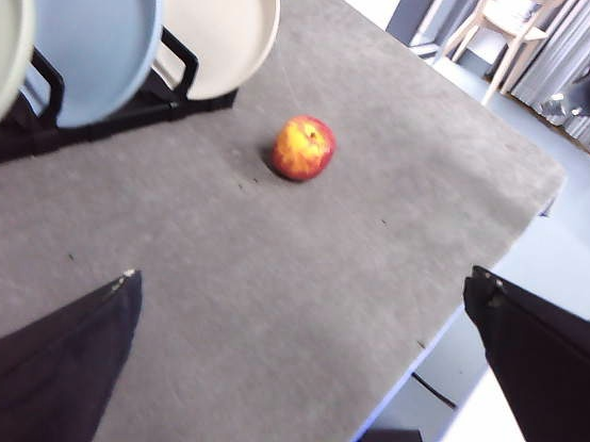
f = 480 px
Operator: Suppose the arm on whichever side of the frame is closer handles the rack @ x=25, y=133. Is that the right-side arm? Return JSON.
Robot: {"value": "no"}
Operator: Would shoving the rack @ x=25, y=133 rightward bring it closer to the middle of the picture? Return JSON.
Robot: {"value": "yes"}
